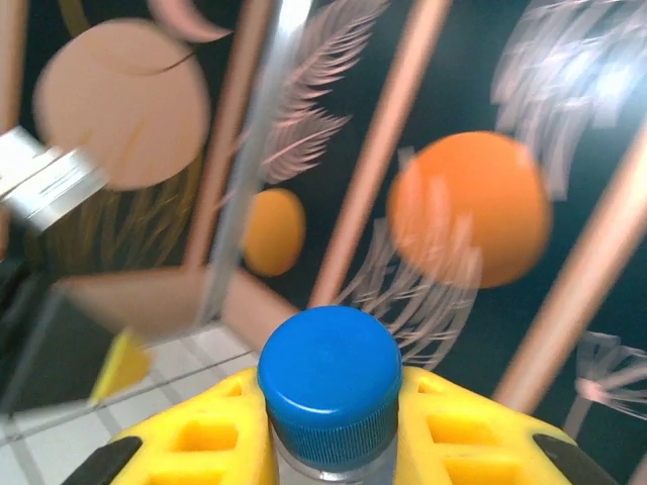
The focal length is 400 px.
Q1. does the point at <388, 83> sit closer to the lens than the point at <630, 111> does
A1. No

Q2. How far does the camera sit from the point at <472, 428> (m)? A rough figure will do.
A2. 0.07m

Q3. Let me check the distance from the point at <472, 428> to the point at <111, 312>. I need it in m. A rough figure will do.
A3. 0.78m

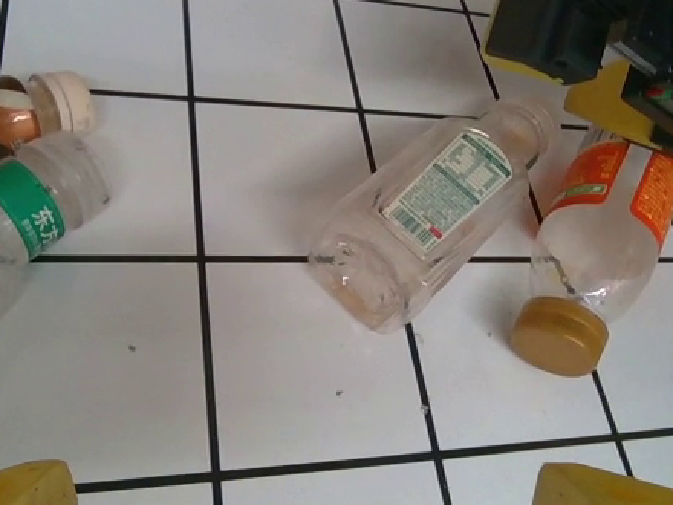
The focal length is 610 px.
Q4. does the point at <259, 241> sit closer to the lens than the point at <205, 491> does
A4. No

Q5. How far does the camera sit from the point at <187, 237> (m)? A rough figure will do.
A5. 0.29m

Q6. Let me check the distance from the point at <81, 120> to the point at <196, 326>. I need it in m. A rough figure will do.
A6. 0.11m

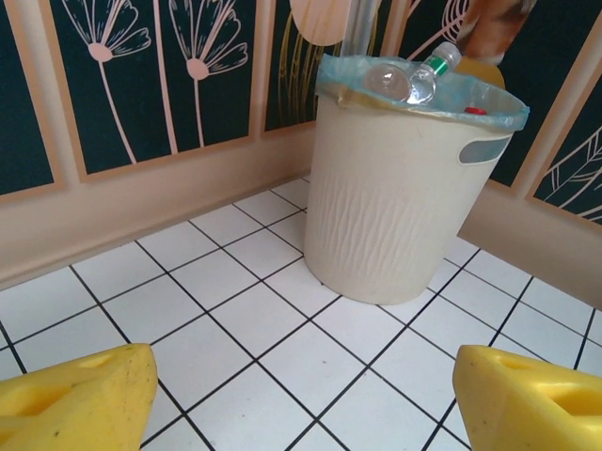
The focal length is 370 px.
Q7. does the point at <445, 32> sit closer to the lens than the point at <182, 109> does
A7. No

Q8. How far does the camera sit from the point at <544, 24> (m)? A rough figure will do.
A8. 0.60m

Q9. Let me check the distance from the point at <182, 109> to the point at <544, 24>. I need it in m. A rough figure will do.
A9. 0.61m

